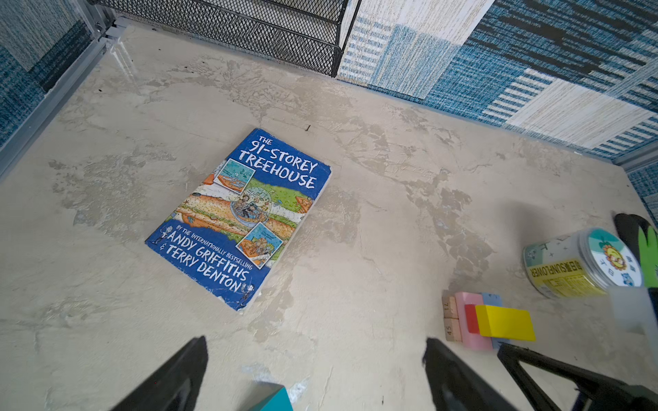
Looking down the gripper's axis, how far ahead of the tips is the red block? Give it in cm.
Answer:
12.3
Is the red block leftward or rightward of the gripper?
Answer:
right
